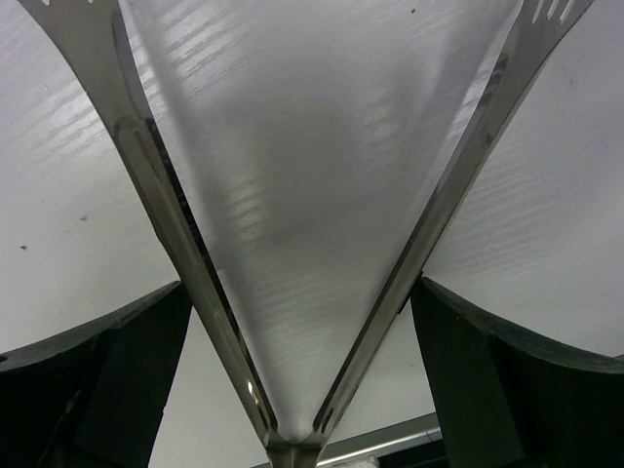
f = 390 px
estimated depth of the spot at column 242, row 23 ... 111 millimetres
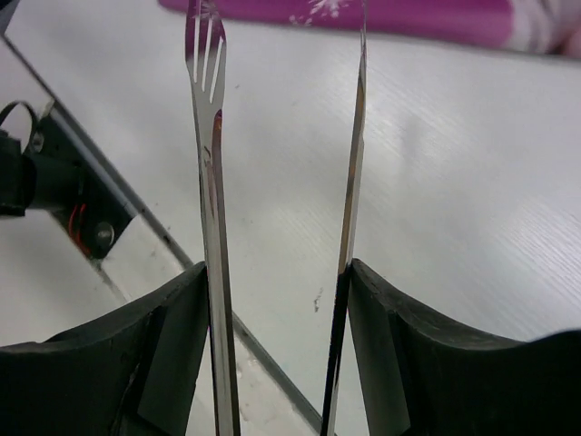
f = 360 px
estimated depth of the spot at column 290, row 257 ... 327 millimetres
